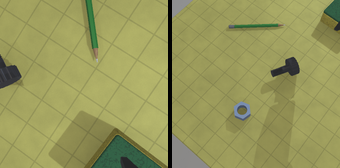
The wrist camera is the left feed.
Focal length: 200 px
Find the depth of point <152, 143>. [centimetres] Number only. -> 26.2
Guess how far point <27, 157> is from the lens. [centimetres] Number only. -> 27.6
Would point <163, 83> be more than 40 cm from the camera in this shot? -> no
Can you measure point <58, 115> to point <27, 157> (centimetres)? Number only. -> 7.2
